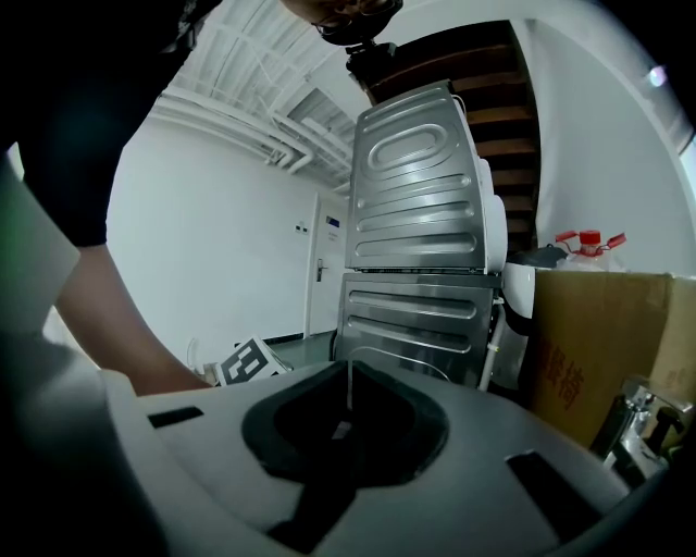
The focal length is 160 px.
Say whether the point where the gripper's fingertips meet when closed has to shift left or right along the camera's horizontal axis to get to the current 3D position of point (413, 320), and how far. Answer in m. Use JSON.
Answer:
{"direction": "right", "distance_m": 0.194}

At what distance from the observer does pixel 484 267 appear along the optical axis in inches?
13.57

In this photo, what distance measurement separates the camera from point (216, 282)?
54.86 inches

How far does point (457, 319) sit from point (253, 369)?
1.471 feet

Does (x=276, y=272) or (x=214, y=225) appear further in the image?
(x=276, y=272)

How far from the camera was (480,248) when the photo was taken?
353mm

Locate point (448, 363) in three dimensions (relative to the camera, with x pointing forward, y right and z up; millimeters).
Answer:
(380, 269, -231)

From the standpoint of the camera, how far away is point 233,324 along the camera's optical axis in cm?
151.7

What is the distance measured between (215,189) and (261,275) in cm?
106.0

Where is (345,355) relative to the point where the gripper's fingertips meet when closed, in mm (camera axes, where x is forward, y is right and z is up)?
(504, -10, -245)

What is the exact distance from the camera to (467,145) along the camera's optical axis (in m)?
0.356

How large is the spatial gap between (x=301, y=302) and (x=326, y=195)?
5.463 feet

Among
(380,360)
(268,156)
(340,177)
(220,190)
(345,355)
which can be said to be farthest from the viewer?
(340,177)

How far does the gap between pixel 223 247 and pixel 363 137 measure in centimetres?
161.1

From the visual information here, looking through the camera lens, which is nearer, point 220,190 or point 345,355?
point 345,355

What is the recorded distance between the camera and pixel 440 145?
40.8cm

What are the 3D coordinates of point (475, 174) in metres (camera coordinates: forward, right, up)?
(0.350, 0.356, 0.296)

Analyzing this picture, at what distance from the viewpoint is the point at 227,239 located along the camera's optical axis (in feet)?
4.770

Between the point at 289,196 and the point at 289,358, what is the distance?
1956 mm

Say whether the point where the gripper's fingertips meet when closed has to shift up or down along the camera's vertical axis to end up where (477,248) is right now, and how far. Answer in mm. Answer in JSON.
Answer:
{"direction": "up", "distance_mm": 132}

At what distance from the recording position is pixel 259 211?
1.675 metres

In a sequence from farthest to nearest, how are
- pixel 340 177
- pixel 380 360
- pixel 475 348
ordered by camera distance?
pixel 340 177 > pixel 380 360 > pixel 475 348

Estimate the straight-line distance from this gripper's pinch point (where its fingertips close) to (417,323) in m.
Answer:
0.403

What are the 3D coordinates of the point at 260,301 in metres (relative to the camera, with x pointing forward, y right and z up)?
(1.747, -1.026, -0.260)

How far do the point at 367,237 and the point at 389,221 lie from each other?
0.100 m

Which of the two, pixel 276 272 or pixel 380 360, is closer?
pixel 380 360

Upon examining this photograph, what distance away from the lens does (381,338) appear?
1.704 feet
